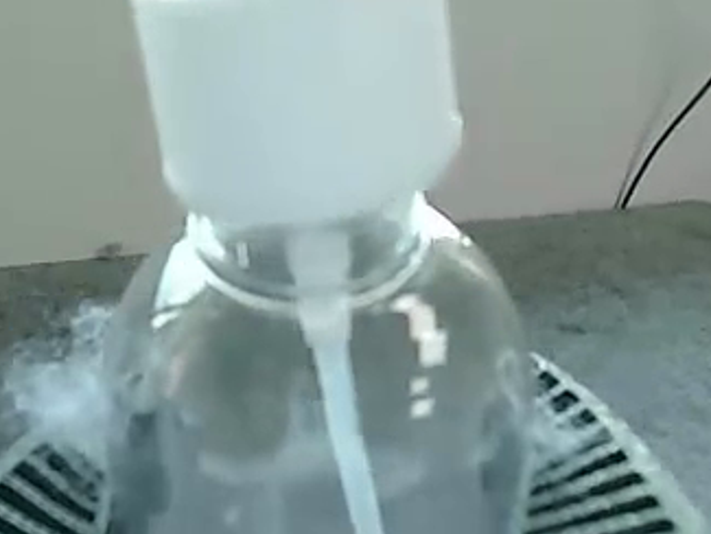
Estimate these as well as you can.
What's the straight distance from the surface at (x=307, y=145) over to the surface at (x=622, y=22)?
About 0.609 metres, straight-line.

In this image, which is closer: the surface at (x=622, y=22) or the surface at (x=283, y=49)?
That's the surface at (x=283, y=49).

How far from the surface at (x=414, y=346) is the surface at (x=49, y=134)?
It's about 0.411 metres.

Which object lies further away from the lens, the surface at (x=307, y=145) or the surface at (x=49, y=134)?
It's the surface at (x=49, y=134).

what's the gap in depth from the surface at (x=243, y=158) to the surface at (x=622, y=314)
The surface at (x=622, y=314) sits 0.498 metres further back.

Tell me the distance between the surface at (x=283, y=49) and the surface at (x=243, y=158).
Estimated: 0.010 metres.

